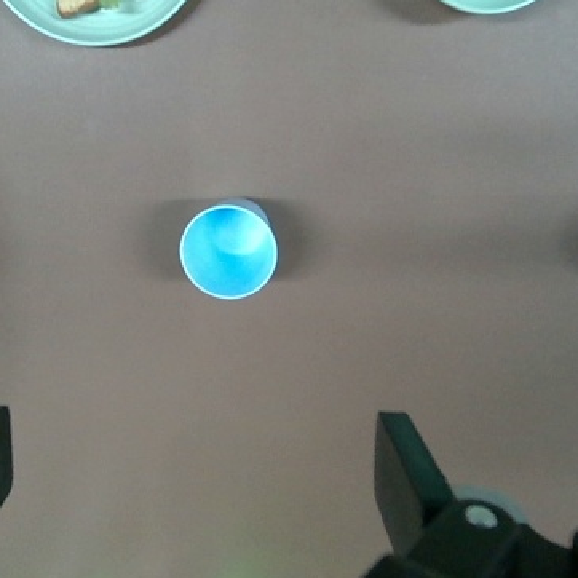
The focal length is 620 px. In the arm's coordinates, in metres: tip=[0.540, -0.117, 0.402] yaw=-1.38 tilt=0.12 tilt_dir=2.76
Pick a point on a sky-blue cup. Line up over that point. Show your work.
Sky-blue cup: pixel (229, 251)
Spot straight below the gripper: (248, 205)
Gap right in the picture ≈ -0.020 m
Gap up in the picture ≈ -0.050 m
Picture right, in the arm's axes = (cos(yaw), sin(yaw)) = (cos(-1.38), sin(-1.38)) = (0.190, -0.982)
Picture up, in the arm's axes = (-sin(yaw), cos(yaw)) = (0.982, 0.190)
Move = gap right * picture right + gap up * picture up = -0.020 * (0.190, -0.982) + (-0.050) * (0.982, 0.190) = (-0.053, 0.010) m
Goal = tip + move = (0.540, -0.117) + (-0.053, 0.010) = (0.487, -0.107) m
Distance to move = sqrt((-0.053)^2 + 0.010^2) = 0.054 m
Lined up already (within 0.02 m)? 0.054 >= 0.02, so no
